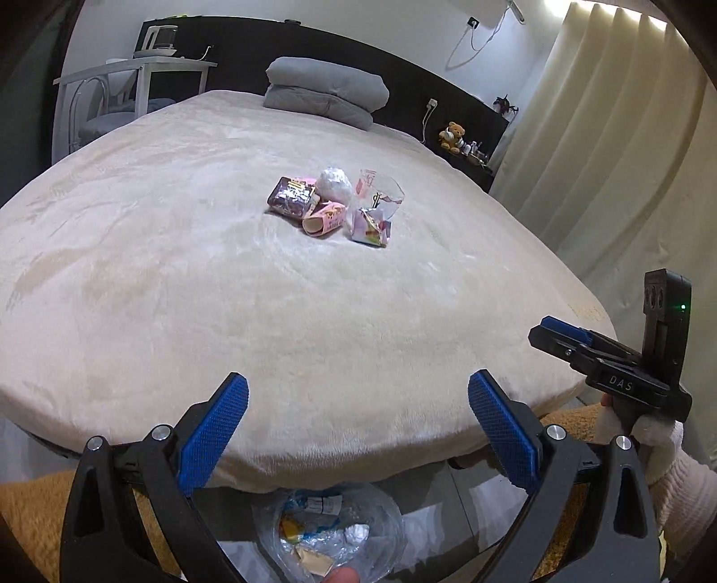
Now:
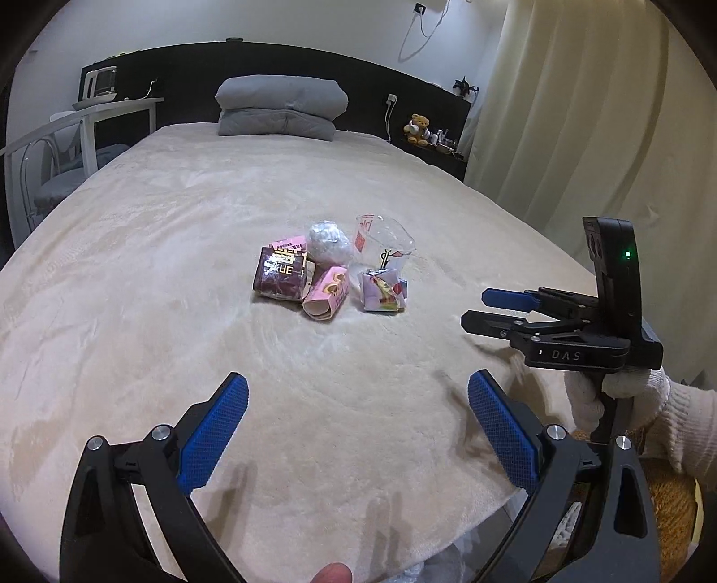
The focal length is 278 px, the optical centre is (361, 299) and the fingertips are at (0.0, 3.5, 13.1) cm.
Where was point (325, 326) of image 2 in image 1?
[316, 240]
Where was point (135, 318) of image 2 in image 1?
[170, 202]
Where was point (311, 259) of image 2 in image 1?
[317, 193]
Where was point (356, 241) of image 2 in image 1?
[356, 186]
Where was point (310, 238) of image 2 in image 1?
[320, 177]
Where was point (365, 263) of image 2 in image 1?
[360, 204]
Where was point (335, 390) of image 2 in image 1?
[309, 274]
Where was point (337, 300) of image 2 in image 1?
[331, 224]
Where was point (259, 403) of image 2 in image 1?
[246, 263]
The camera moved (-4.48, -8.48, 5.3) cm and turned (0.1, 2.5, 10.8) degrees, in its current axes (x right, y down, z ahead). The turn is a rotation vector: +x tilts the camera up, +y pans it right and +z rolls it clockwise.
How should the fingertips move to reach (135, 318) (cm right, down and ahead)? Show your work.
Match in image 1: (170, 202)
Lens distortion: too large to triangulate
Estimated depth: about 19.3 cm
Right of the camera: about -20.9 cm
Down from the camera: about 1.8 cm
From the fingertips = (right, down, depth) - fingertips = (-20.9, 1.8, 19.3) - (0.0, 3.5, 13.1) = (-20.9, -1.7, 6.2) cm
Between the fingers? no
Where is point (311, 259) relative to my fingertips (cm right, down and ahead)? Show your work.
Match in image 1: (317, 193)
Lens distortion: too large to triangulate
Estimated depth: about 30.3 cm
Right of the camera = (x - centre x) * depth / focal length = (311 - 361) * 30.3 / 278 = -5.4 cm
Down from the camera = (y - centre y) * depth / focal length = (259 - 299) * 30.3 / 278 = -4.4 cm
From the fingertips = (right, down, depth) - fingertips = (-5.4, -4.4, 30.3) - (0.0, 3.5, 13.1) = (-5.4, -7.9, 17.2) cm
Between the fingers? no
